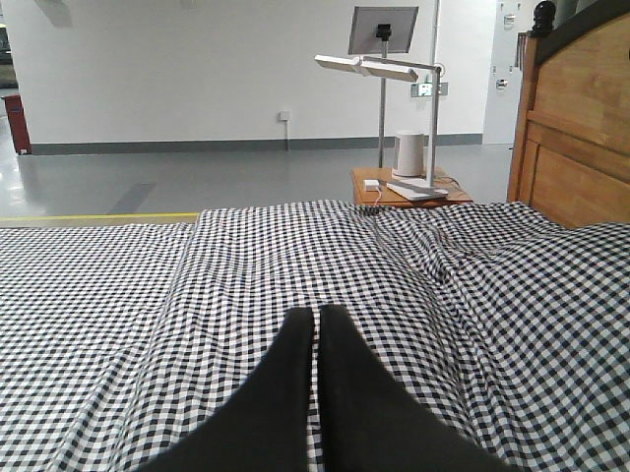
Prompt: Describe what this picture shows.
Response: Dark gripper fingers point over a bed-like surface covered in black and white checked fabric, with a wooden panel on the right and metal poles, a small wooden surface and a white wall behind.

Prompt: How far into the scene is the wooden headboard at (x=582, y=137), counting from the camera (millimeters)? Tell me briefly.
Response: Close to 1159mm.

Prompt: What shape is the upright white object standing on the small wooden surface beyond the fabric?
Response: Roughly cylindrical

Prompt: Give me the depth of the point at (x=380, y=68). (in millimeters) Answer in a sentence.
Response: It's roughly 1533mm from the lens.

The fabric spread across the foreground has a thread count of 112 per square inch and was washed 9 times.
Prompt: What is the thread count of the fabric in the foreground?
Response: 112 per square inch

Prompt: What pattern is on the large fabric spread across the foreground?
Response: It has a small black and white checked pattern.

